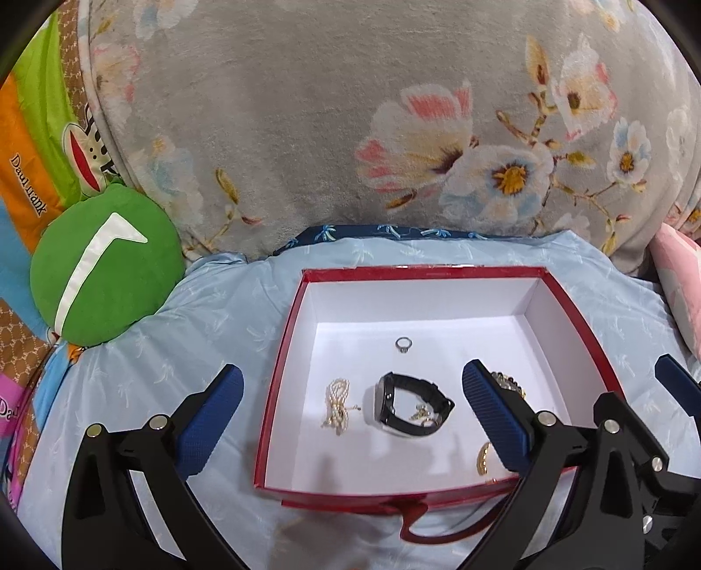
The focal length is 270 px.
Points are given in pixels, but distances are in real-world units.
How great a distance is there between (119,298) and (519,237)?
758 mm

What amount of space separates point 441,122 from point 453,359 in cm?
32.2

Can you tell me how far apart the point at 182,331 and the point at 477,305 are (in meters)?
0.44

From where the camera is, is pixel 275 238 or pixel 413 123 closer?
pixel 413 123

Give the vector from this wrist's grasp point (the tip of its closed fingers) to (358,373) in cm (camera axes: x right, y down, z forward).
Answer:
(1.0, 6.9, 17.4)

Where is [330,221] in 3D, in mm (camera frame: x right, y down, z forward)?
(-35, -112, 466)

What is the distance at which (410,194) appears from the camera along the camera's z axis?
417mm

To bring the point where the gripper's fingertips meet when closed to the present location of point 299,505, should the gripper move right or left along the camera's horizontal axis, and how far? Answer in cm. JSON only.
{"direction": "left", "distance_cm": 4.7}

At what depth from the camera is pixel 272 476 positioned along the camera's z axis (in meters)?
0.16

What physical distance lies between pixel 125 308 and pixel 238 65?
445 millimetres

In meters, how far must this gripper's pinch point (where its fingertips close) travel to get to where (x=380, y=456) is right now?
0.17

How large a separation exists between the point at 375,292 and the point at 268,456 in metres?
0.23

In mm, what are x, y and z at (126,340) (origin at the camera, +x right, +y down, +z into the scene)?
(-396, 99, 347)

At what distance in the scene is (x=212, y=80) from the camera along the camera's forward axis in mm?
262

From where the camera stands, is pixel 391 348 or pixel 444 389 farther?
pixel 391 348

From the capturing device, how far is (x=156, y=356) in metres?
0.32

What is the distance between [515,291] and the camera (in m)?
0.32

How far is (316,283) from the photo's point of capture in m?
0.33

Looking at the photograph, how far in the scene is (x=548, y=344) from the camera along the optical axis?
283 mm

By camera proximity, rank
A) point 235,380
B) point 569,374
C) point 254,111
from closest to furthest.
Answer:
1. point 235,380
2. point 569,374
3. point 254,111

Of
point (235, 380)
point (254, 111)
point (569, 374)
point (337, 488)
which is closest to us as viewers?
point (235, 380)

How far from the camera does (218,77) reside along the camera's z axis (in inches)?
10.25

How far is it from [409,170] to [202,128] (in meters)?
0.33

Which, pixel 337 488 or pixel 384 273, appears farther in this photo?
pixel 384 273

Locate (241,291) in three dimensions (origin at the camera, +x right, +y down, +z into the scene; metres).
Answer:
(-0.176, 0.011, 0.411)

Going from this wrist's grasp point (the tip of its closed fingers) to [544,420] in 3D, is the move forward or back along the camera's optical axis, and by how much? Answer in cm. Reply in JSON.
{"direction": "back", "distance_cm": 7.0}

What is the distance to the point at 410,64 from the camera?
253 millimetres
